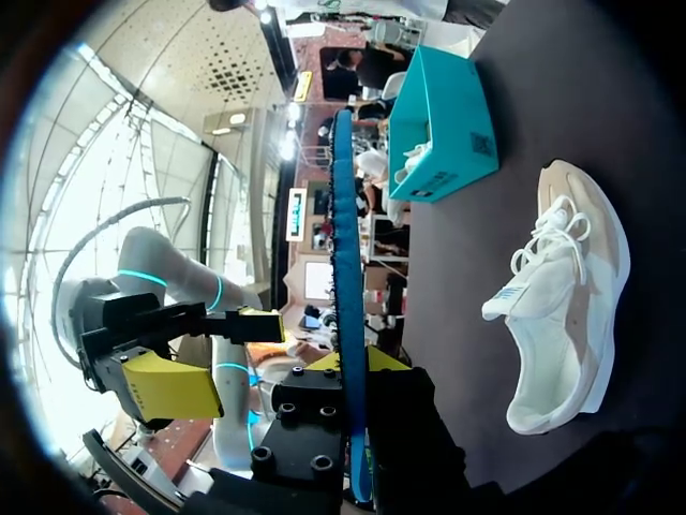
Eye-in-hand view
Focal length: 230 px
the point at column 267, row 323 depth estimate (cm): 15
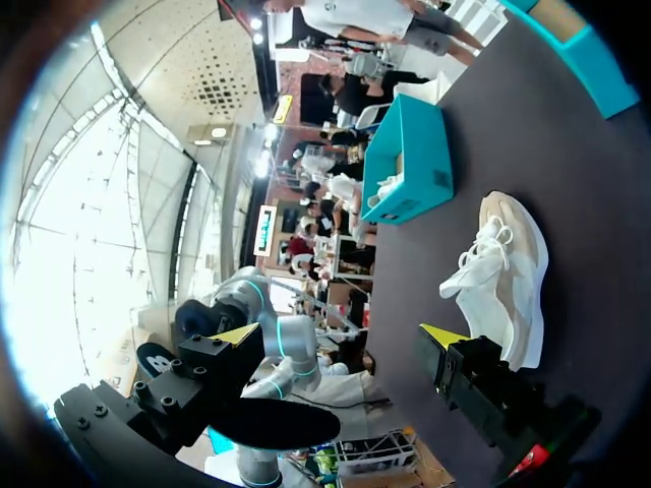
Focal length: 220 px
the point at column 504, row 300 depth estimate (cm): 19
